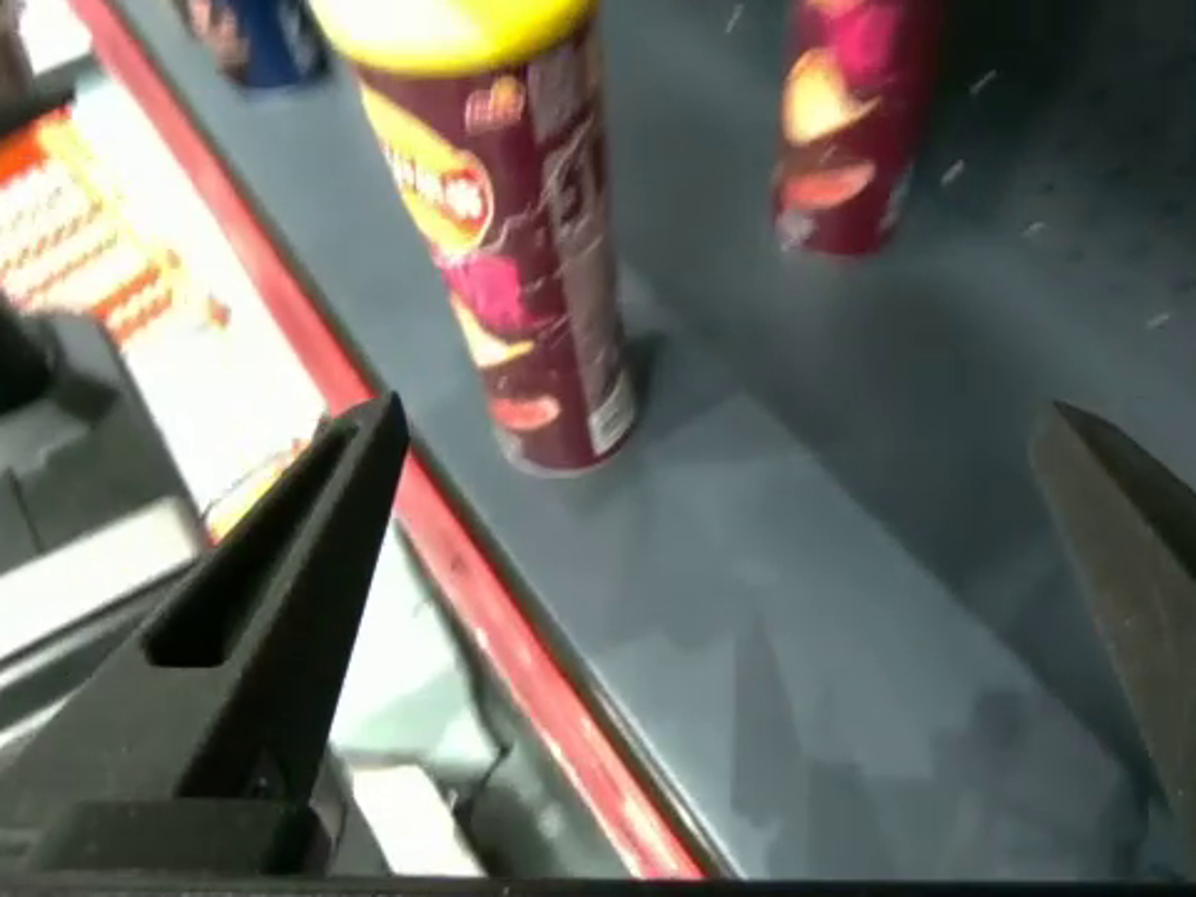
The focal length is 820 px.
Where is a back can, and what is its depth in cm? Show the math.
Position in the image: (855, 113)
Endpoints: (781, 116), (920, 131)
Apparent span = √((920 - 781)² + (131 - 116)²) = 140 px
Physical span ≈ 6.4 cm
Depth = focal length · physical span / apparent span = 820 · 6.4 / 140 = 37.5 cm
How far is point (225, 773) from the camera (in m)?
0.07
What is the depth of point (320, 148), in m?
0.49
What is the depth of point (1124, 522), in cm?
9.8
